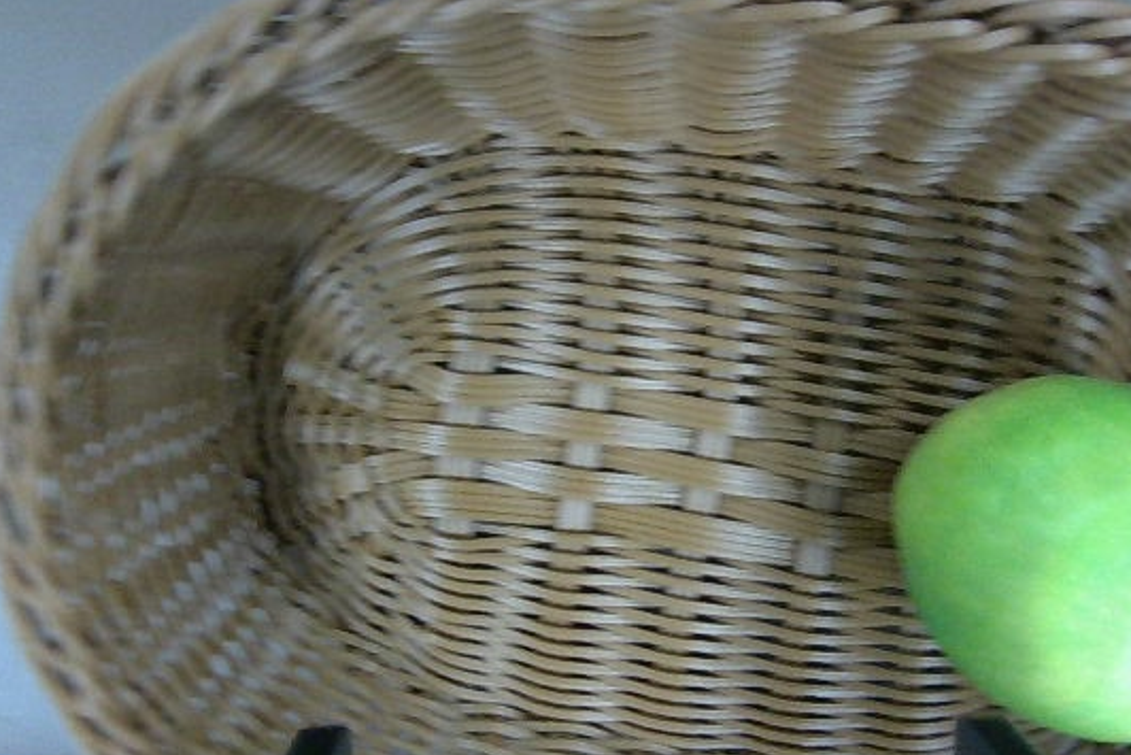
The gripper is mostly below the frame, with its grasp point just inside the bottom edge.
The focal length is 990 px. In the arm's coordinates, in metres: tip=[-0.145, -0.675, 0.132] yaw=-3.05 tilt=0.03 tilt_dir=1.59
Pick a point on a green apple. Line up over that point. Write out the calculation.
Green apple: pixel (1072, 507)
Spot straight below the gripper: (620, 548)
Error right in the picture ~ 0.095 m
Error up in the picture ~ 0.023 m
Picture right, in the arm's axes = (cos(yaw), sin(yaw)) = (cos(-3.05), sin(-3.05)) = (-0.996, -0.091)
Picture up, in the arm's axes = (-sin(yaw), cos(yaw)) = (0.091, -0.996)
Move = error right * picture right + error up * picture up = 0.095 * (-0.996, -0.091) + 0.023 * (0.091, -0.996) = (-0.093, -0.032) m
New position = tip + move = (-0.145, -0.675) + (-0.093, -0.032) = (-0.238, -0.707) m
Length of the move = sqrt((-0.093)**2 + (-0.032)**2) = 0.098 m
Lined up to begin with (within 0.02 m)? 0.098 >= 0.02, so no
